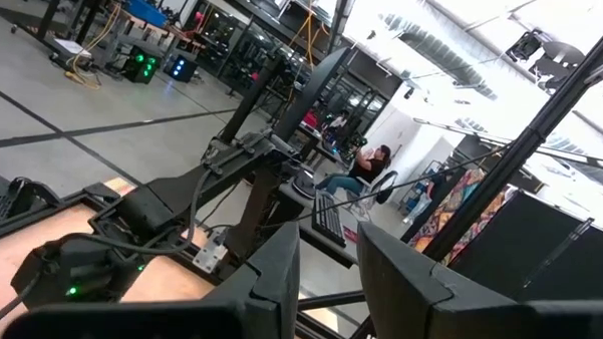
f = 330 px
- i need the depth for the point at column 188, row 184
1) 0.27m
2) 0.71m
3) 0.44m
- 3)
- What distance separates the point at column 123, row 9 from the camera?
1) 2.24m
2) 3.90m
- 2)
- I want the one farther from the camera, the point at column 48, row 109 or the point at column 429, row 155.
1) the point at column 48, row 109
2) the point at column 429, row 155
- 2)
